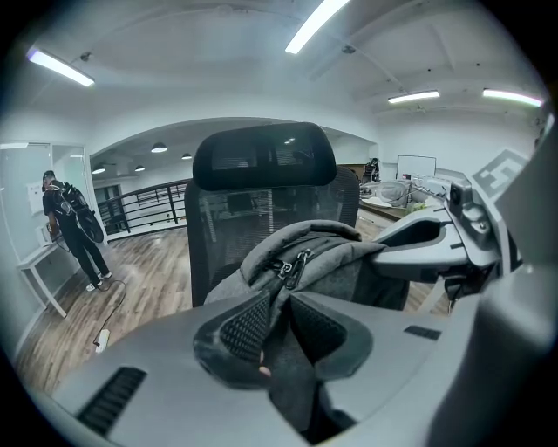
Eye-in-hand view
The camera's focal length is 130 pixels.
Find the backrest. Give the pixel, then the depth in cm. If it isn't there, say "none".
column 228, row 223, 37.2 centimetres

